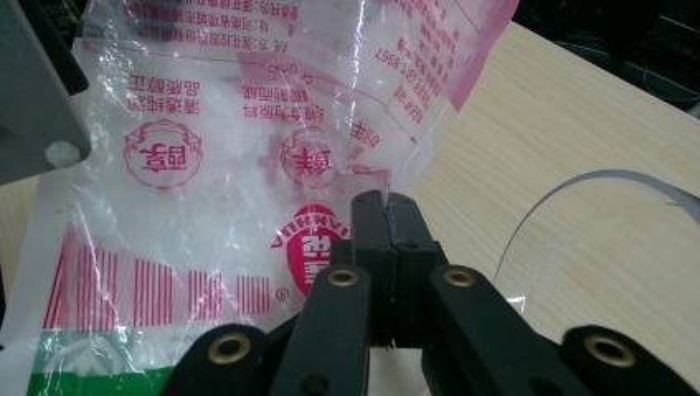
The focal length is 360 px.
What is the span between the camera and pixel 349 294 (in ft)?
0.24

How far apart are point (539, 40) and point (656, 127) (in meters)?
0.18

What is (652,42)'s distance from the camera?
65.00 inches

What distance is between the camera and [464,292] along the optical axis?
2.83 inches

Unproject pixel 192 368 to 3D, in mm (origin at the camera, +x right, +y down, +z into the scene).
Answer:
(-25, 27, 56)

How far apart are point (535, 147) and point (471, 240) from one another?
0.430 ft

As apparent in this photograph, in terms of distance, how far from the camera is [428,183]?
306 millimetres

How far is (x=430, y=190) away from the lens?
0.30 meters

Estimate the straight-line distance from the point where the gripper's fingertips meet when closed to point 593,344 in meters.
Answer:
0.06

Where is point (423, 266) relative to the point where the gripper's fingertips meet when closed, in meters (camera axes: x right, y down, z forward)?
(0.009, 0.010, -0.027)

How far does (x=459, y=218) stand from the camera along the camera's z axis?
0.937 feet

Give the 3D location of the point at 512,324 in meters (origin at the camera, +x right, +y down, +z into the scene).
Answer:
(0.029, 0.022, 0.063)

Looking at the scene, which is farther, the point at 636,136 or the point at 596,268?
the point at 636,136

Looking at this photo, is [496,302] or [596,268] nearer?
[496,302]

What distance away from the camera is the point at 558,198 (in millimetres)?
302

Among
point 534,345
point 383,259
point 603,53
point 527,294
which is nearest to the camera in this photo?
point 534,345

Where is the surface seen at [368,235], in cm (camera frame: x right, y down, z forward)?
(0.5, 1.0, 9.4)

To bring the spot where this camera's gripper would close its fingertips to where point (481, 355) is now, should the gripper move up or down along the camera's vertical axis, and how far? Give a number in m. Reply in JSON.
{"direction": "down", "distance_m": 0.018}

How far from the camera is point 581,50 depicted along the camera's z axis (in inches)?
62.10

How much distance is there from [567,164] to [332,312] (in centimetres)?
33.3

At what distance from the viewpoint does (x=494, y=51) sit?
437 millimetres

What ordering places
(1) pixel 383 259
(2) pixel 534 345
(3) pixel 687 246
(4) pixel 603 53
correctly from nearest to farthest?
(2) pixel 534 345
(1) pixel 383 259
(3) pixel 687 246
(4) pixel 603 53

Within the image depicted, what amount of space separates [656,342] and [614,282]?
4.2 centimetres

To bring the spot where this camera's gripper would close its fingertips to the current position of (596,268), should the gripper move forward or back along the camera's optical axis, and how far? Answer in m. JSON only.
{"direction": "forward", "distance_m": 0.151}

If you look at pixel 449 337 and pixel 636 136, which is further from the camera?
pixel 636 136

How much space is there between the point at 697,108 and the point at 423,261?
5.879 ft

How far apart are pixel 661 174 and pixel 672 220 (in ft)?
0.18
